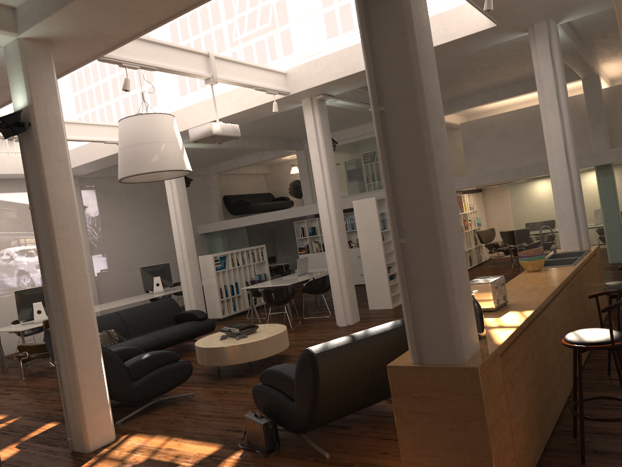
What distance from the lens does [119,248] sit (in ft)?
61.0

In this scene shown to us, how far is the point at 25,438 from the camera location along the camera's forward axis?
291 inches

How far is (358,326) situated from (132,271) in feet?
34.3

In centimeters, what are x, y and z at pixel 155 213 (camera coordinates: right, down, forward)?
(-580, -76, 2006)

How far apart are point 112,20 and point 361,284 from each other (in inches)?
529

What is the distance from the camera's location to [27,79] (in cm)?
637

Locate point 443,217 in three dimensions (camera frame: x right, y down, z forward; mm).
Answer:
(910, -111, 3710)

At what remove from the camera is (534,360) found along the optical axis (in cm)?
481

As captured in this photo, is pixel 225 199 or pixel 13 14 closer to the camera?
pixel 13 14

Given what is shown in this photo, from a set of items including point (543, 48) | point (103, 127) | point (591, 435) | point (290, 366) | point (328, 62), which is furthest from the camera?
point (103, 127)

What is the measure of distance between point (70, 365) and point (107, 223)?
12730 millimetres

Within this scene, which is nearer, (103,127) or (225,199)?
(103,127)

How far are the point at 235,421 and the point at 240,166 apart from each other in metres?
15.5

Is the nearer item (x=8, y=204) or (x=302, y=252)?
(x=8, y=204)

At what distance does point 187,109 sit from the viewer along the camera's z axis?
1272 cm

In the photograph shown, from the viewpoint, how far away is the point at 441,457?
3.81 metres

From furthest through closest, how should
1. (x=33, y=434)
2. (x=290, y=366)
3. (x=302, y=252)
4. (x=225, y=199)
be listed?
1. (x=225, y=199)
2. (x=302, y=252)
3. (x=33, y=434)
4. (x=290, y=366)

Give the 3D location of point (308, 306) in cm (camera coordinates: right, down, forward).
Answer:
(-8, 208, 1545)

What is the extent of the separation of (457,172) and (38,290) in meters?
14.7

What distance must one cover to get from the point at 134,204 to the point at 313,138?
10.1 metres

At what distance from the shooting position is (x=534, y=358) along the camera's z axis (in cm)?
480

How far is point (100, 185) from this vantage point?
18290mm

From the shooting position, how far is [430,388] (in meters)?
3.80
